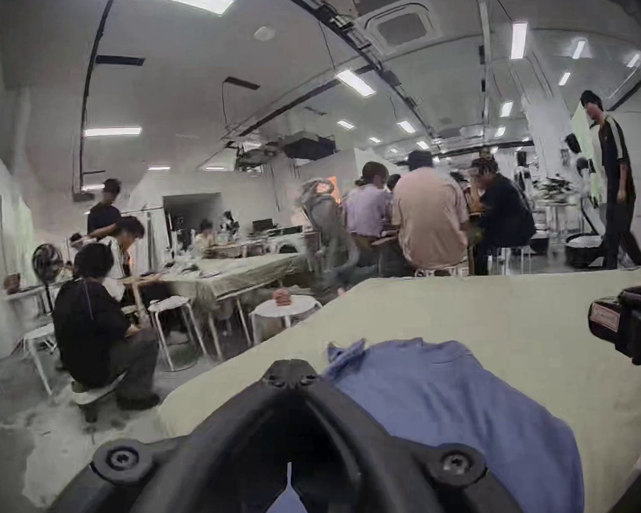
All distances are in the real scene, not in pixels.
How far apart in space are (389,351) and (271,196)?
7.731 m

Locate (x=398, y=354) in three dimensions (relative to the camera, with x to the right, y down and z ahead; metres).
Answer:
(0.200, 0.241, 0.556)

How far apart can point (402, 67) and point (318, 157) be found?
12.459 ft

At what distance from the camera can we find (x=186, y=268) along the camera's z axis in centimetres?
201.1

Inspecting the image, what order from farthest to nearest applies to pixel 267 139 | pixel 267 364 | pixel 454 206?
pixel 267 139
pixel 454 206
pixel 267 364

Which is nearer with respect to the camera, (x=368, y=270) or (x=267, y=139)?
(x=368, y=270)

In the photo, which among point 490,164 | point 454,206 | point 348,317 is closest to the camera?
point 348,317

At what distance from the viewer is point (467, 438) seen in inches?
10.14

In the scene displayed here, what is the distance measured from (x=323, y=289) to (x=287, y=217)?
587.9 centimetres

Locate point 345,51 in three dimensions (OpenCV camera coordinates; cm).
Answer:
(68.1, -431.4, 392.1)

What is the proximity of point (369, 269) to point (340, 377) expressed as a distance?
138.2 cm

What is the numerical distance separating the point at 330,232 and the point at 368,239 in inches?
12.11

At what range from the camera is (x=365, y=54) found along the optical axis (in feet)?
10.340

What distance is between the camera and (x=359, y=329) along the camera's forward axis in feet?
2.449

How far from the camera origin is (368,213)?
184.7 centimetres

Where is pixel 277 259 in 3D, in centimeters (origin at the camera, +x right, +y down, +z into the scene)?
(-36.3, 2.5, 202.7)

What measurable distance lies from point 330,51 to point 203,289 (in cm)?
531.4

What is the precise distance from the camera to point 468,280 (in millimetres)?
1017

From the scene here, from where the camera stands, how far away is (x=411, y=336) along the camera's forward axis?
634mm

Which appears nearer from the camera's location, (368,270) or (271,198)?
(368,270)

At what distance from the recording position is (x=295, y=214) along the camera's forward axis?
7.485 m

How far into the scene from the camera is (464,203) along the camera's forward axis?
4.615 feet
